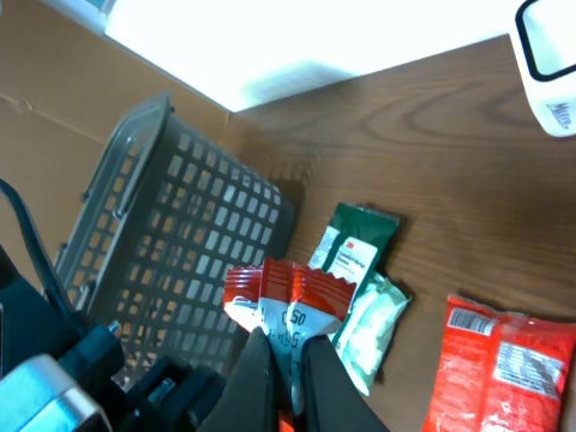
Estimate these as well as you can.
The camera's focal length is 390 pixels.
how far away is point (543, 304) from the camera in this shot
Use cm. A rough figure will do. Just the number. 35
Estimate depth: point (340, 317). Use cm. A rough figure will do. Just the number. 9
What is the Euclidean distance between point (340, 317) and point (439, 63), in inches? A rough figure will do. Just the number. 22
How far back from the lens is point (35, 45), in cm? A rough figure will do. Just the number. 77
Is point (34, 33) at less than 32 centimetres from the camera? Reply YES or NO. NO
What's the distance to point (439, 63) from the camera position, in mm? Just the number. 542
